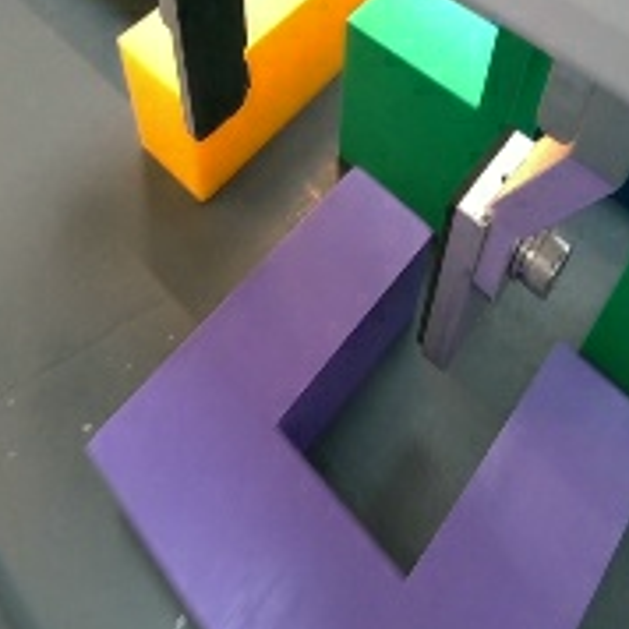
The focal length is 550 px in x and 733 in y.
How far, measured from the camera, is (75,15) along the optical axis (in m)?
0.256

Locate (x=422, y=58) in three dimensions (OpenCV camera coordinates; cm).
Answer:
(3.3, -6.0, 17.2)

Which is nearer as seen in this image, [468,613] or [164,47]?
[468,613]

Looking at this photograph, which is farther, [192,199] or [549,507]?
[192,199]

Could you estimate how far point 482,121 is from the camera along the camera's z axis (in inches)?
6.43

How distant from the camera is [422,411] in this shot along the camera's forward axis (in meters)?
0.169

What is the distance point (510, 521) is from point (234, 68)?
0.433 ft

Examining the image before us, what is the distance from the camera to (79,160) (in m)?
0.214

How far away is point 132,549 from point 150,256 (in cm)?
7.9

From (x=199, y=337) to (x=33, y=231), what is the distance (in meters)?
0.095

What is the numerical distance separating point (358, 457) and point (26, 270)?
0.126 m

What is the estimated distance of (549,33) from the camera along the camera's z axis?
0.064 metres

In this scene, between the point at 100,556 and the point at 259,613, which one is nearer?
the point at 259,613

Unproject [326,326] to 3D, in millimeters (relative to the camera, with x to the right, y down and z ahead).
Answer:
(3, 2, 146)

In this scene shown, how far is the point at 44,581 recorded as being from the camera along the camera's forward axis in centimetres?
14.4

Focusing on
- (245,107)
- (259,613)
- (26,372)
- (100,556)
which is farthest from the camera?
(245,107)

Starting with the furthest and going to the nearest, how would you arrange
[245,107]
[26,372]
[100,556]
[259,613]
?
[245,107]
[26,372]
[100,556]
[259,613]

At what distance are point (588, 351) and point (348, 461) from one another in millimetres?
82

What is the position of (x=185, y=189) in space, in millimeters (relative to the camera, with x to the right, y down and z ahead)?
(-49, -36, 208)

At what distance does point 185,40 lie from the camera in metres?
0.163

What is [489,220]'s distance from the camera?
0.375 feet

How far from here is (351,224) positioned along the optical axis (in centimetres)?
16.2

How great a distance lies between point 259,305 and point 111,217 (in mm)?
84
